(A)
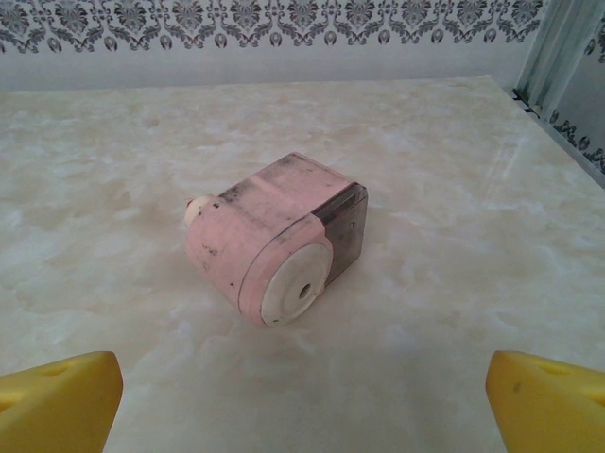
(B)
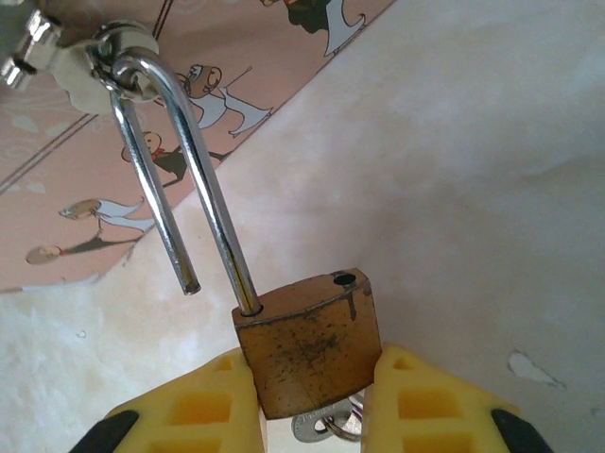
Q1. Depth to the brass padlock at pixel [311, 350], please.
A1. 3.1 inches

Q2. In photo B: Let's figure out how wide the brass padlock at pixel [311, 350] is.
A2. 1.2 inches

